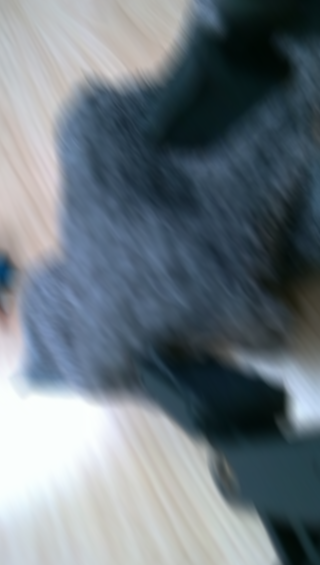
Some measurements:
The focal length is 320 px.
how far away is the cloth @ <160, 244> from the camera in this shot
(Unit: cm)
8.6cm
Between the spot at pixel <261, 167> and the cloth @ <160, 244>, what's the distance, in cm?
4.7cm
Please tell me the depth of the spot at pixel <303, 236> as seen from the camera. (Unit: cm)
10.7cm
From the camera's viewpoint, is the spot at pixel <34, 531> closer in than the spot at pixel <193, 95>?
no
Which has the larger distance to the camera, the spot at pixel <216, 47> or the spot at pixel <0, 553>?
the spot at pixel <0, 553>
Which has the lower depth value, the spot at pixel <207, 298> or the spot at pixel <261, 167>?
the spot at pixel <207, 298>
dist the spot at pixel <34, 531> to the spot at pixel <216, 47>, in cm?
26.0cm
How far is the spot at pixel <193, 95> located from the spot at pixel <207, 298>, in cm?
4.7cm
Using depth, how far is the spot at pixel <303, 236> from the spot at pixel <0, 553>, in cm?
27.6cm
